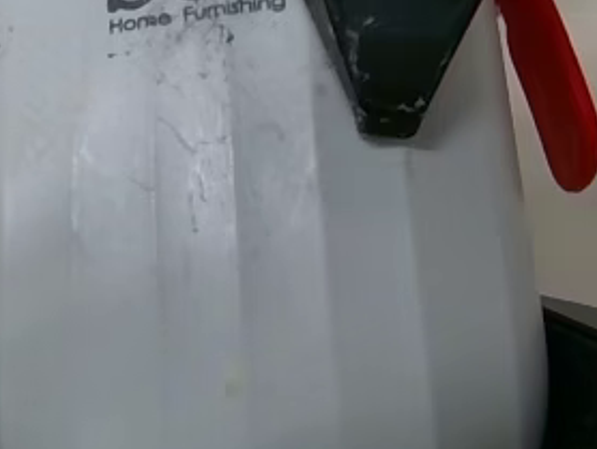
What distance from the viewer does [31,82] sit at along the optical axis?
0.09m

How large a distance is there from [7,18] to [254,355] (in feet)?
0.15

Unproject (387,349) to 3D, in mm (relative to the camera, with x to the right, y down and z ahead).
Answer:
(7, 11, 75)

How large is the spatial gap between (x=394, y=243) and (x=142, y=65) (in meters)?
0.03

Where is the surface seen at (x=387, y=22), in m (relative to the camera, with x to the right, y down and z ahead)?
(0.007, -0.018, 0.077)

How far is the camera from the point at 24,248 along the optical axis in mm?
79

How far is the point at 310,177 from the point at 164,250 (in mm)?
15

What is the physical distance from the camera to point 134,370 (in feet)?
0.24

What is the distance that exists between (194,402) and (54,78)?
0.121 ft

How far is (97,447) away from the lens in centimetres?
7.4

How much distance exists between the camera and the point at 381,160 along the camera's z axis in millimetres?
80

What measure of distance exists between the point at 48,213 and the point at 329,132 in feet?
0.09

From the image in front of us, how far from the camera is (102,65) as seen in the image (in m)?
0.09

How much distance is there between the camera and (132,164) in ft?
0.26

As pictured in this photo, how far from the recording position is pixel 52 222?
3.14 inches

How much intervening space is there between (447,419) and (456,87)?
3.1cm

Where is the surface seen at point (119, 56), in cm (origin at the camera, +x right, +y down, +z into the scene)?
(-1.8, -1.7, 8.5)

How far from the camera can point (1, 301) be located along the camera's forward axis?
3.08 inches
